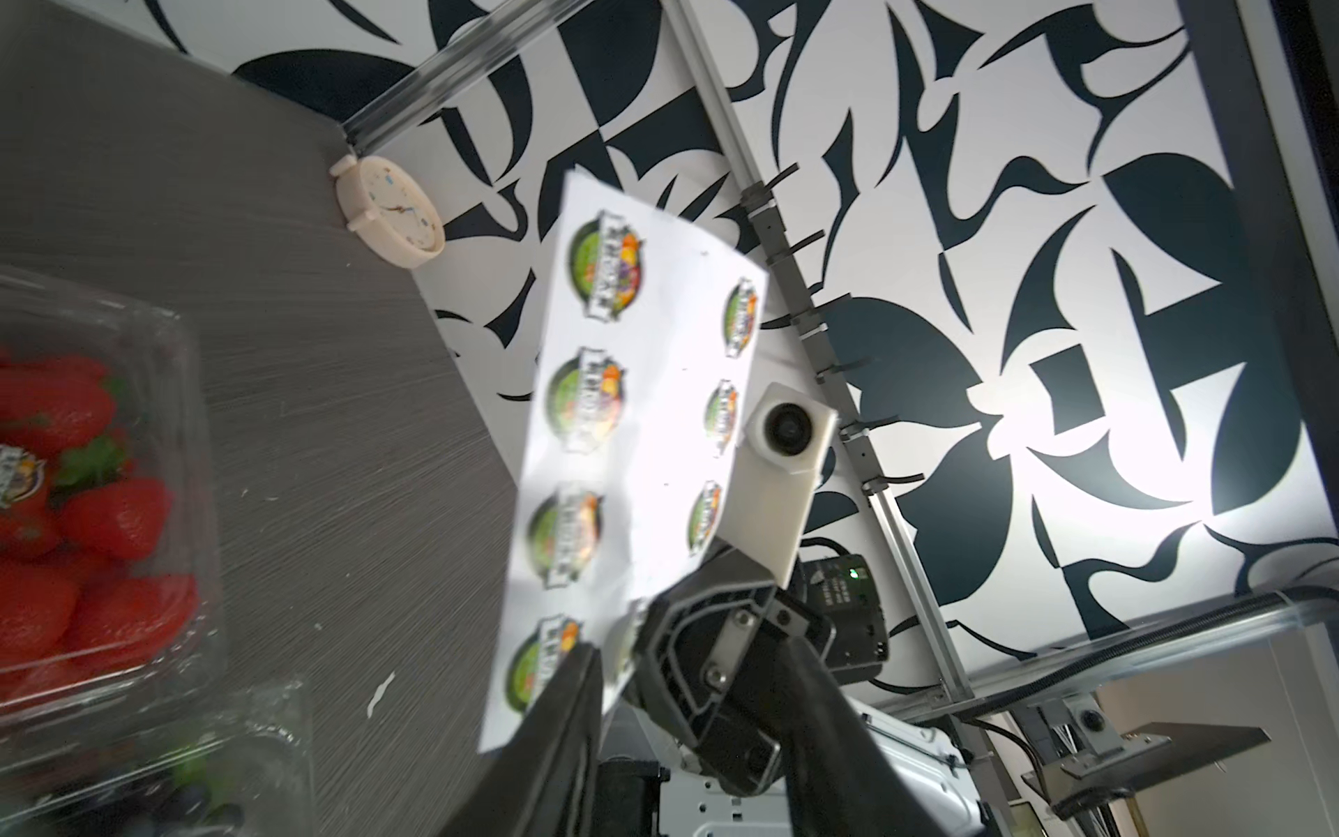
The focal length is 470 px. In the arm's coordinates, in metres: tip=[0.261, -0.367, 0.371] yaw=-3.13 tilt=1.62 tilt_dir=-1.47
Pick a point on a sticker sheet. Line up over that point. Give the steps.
Sticker sheet: pixel (653, 315)
Where the gripper would land: below the image
Offset right in the image ≈ -0.056 m
Offset up in the image ≈ 0.040 m
Image right, in the arm's axes = (cos(yaw), sin(yaw)) = (cos(-3.13), sin(-3.13)) = (-1.000, -0.012)
Image up, in the arm's axes = (-sin(yaw), cos(yaw)) = (0.012, -1.000)
Move = offset right · image right + offset up · image up = -0.056 · (-1.000, -0.012) + 0.040 · (0.012, -1.000) = (0.056, -0.039) m
New position = tip + move = (0.261, -0.367) + (0.056, -0.039) = (0.317, -0.406) m
Length of the move = √(0.056² + (-0.039)²) = 0.068 m
Already lined up (within 0.02 m)? 0.068 ≥ 0.02, so no
